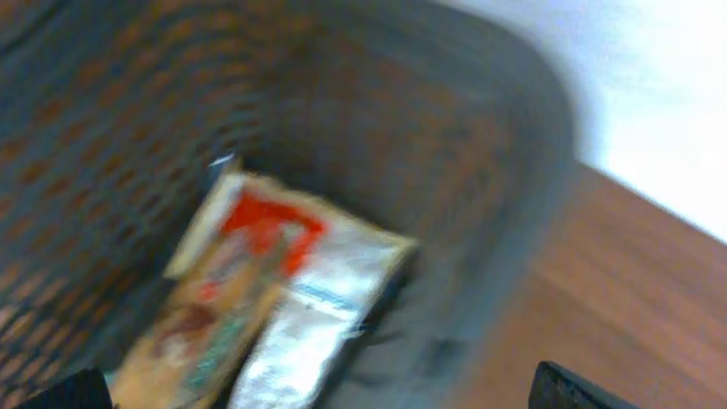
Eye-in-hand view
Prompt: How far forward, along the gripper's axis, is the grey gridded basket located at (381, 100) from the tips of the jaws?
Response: around 0.258 m

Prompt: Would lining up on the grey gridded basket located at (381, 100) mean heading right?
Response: yes

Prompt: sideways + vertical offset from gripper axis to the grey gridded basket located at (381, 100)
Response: right by 0.043 m; up by 0.025 m

